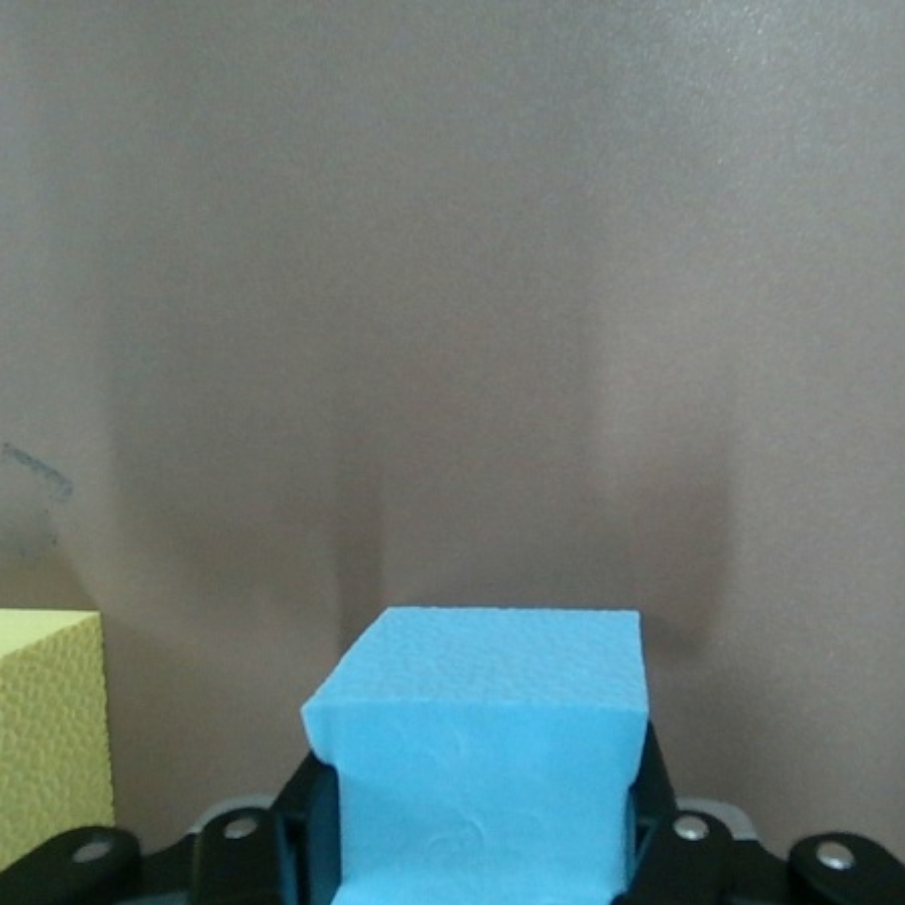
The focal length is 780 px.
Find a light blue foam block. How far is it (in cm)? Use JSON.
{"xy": [480, 730], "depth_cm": 12.9}
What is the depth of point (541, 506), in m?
0.183
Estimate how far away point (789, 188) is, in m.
0.171
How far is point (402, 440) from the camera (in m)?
0.183
